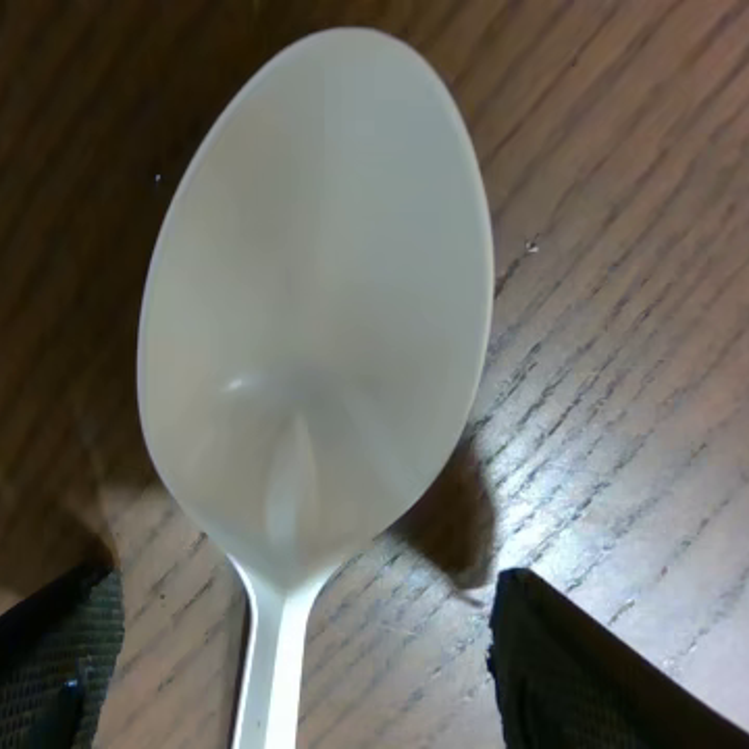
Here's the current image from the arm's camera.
Input: Euclidean distance, fingertips → the white spoon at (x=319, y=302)? In m, please.
Output: 0.046m
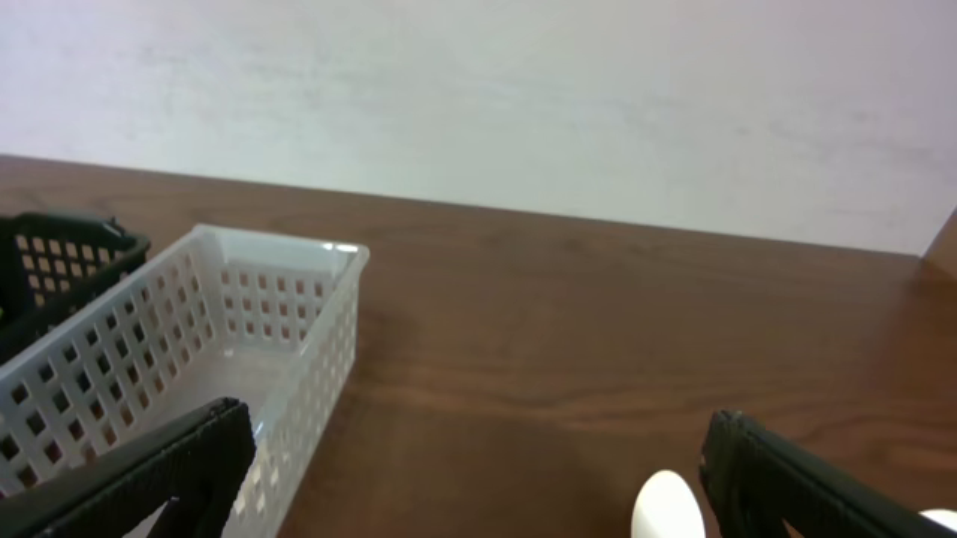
Input: Euclidean distance, fingertips → the black container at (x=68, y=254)? In m, please.
Output: 0.354m
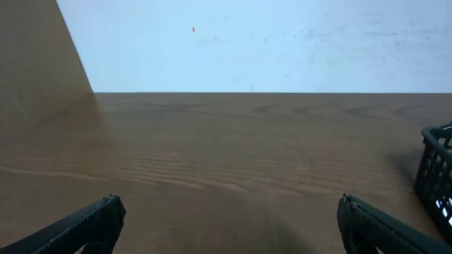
Input: Euclidean distance, fingertips → the black container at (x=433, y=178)? In m, please.
Output: 0.288m
